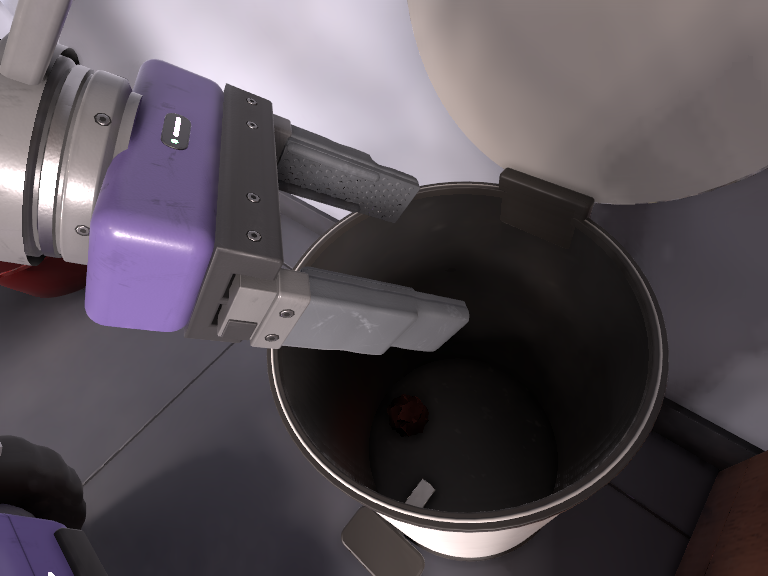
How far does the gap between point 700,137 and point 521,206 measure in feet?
0.394

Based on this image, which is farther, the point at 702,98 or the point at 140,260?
the point at 702,98

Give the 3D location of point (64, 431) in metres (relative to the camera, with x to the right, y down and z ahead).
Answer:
(-0.510, 0.229, 0.661)

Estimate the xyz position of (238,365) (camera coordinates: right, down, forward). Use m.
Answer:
(-0.238, 0.127, 0.679)

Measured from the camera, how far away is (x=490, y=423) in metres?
0.533

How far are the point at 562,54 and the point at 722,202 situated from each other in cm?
15.5

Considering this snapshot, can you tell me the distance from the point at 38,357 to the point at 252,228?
2.880ft

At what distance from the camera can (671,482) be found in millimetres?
487

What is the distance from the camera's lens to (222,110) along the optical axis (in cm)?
16.1

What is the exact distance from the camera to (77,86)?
0.117 metres

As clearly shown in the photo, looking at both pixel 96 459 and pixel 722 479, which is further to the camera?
pixel 96 459

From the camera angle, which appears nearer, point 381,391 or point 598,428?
point 598,428

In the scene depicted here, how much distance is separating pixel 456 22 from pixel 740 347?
1.161ft

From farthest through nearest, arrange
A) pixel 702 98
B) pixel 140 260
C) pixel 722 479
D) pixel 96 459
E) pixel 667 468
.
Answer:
pixel 96 459
pixel 667 468
pixel 722 479
pixel 702 98
pixel 140 260

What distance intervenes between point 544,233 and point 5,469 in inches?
21.85

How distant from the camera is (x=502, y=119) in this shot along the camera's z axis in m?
0.293

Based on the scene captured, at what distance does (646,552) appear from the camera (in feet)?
1.491

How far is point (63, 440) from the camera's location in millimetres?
652

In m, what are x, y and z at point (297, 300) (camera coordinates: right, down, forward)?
(-0.027, 0.004, 0.131)

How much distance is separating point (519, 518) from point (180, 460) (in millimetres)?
561

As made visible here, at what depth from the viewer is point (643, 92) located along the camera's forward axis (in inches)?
8.82

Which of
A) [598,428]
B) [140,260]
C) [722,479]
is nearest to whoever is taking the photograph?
[140,260]

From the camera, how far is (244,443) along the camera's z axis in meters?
0.601
